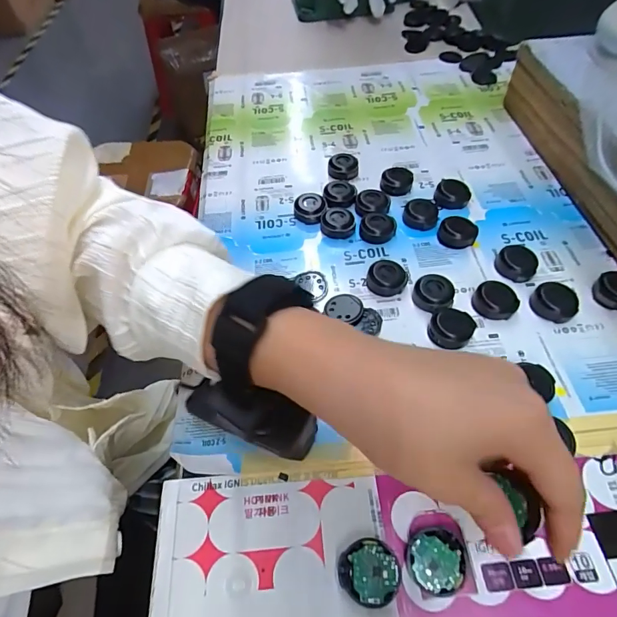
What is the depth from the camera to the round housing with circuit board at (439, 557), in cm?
21.3
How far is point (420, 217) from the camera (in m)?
0.356
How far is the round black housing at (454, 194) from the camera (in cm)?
37.4
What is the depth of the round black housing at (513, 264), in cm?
32.4
